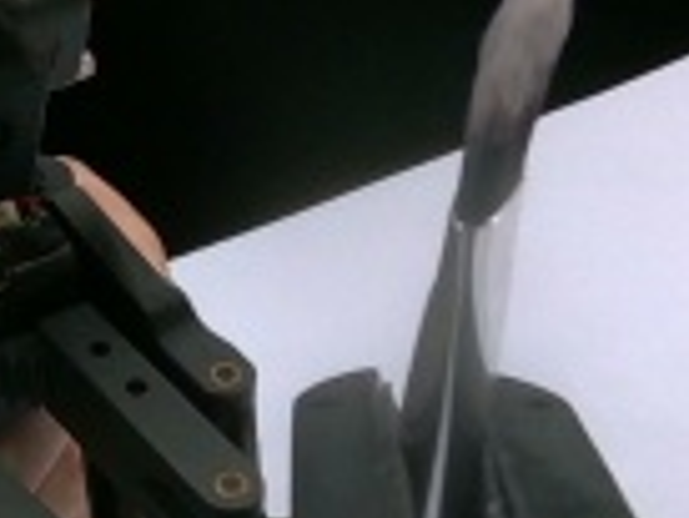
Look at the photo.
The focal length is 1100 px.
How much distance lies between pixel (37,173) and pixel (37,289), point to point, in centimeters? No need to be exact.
About 3 cm apart.
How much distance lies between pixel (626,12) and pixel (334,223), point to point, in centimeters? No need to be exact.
About 54 cm apart.
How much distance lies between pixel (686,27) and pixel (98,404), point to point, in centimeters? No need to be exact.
About 92 cm apart.
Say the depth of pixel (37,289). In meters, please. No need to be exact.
That's 0.17 m.
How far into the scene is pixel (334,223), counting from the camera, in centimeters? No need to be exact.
52 cm, roughly.
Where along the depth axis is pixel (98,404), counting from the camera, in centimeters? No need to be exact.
Roughly 17 cm from the viewpoint.
